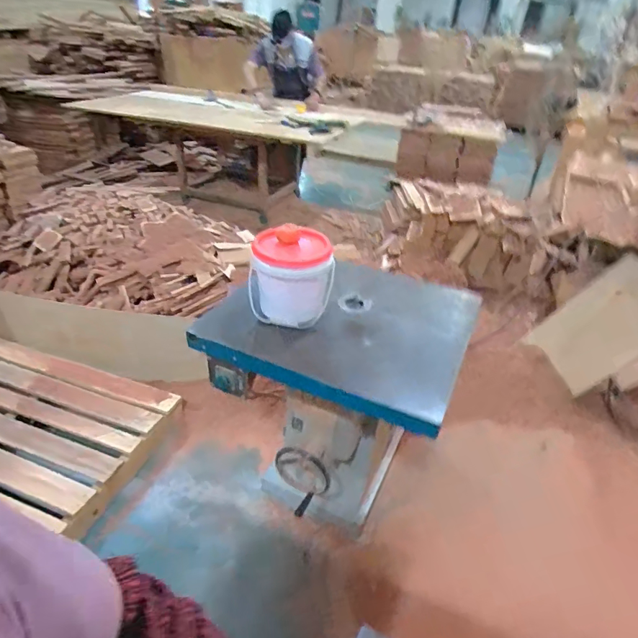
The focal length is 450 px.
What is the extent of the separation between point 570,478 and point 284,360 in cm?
146.0

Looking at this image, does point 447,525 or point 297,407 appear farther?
point 447,525

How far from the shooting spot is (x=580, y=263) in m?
2.582

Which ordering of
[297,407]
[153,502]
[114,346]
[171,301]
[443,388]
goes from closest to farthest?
[443,388] → [297,407] → [153,502] → [114,346] → [171,301]

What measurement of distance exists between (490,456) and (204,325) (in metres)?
1.414

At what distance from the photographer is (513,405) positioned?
2130 mm

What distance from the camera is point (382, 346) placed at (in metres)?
1.130

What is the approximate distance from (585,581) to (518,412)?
0.693m

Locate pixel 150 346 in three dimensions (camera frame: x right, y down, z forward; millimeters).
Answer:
(-727, 119, 1952)

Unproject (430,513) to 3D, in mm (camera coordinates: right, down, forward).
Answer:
(430, 749, 1743)

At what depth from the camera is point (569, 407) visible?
6.891ft

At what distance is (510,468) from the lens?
1.944 m

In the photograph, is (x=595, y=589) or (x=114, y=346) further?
(x=114, y=346)

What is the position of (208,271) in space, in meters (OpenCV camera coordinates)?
(-0.569, -0.243, 2.333)

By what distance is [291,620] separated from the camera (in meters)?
1.351

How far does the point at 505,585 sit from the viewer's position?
5.347 feet

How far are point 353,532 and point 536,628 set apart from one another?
2.274ft

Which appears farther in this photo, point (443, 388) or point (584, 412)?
point (584, 412)

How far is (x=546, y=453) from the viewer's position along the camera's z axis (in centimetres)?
197.2

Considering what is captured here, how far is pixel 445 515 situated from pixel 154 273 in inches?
68.85

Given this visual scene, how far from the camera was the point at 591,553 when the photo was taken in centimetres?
171.4

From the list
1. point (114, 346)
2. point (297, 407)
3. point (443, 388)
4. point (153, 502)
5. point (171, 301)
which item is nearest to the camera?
point (443, 388)

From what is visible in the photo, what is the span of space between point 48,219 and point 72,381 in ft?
3.570
